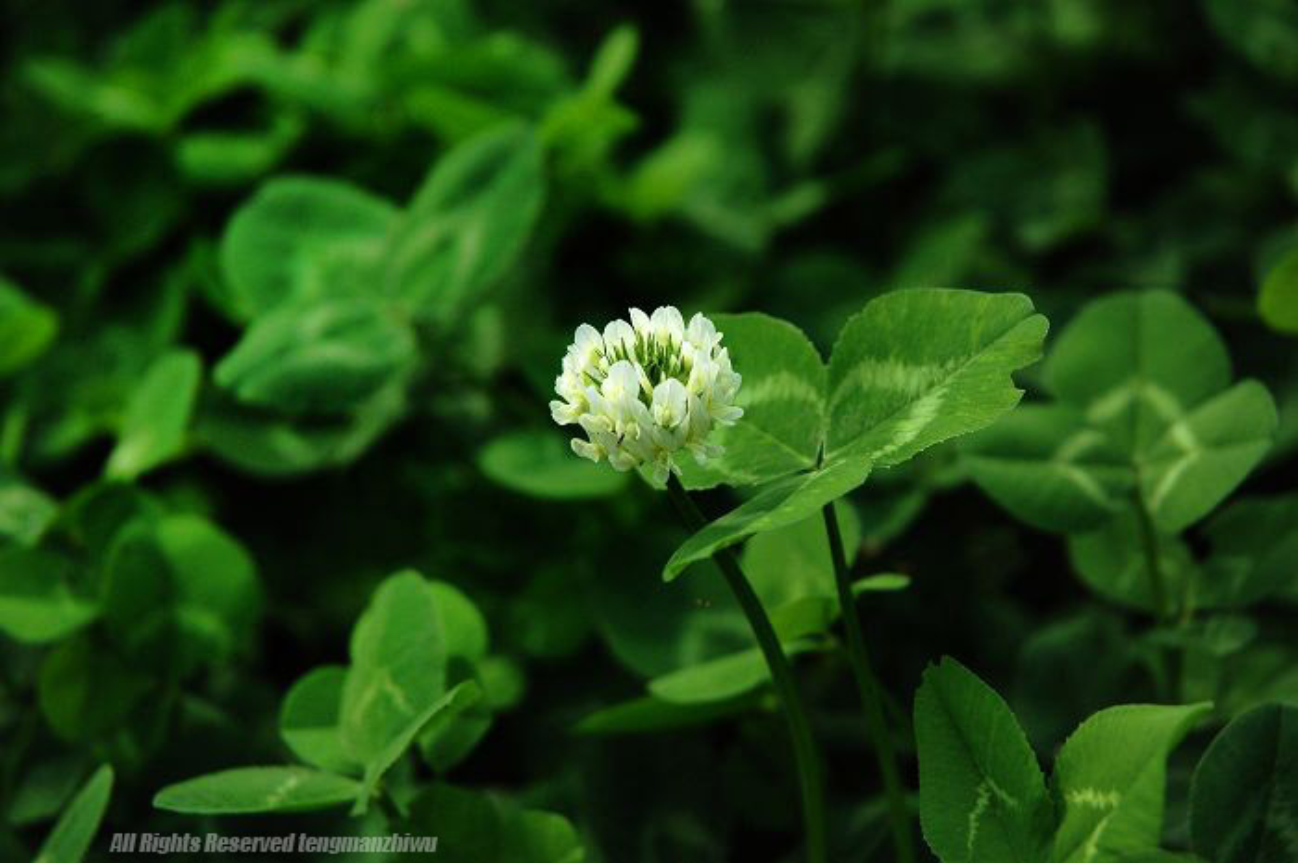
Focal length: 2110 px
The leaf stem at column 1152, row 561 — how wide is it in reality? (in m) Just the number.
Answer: 0.002
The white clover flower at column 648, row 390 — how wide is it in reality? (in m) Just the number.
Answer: 0.019
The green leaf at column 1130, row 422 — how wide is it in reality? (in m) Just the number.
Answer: 0.040
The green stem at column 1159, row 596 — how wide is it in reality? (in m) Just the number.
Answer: 0.002
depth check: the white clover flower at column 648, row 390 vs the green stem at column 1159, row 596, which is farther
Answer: green stem
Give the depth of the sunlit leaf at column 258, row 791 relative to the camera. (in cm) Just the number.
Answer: 25.5
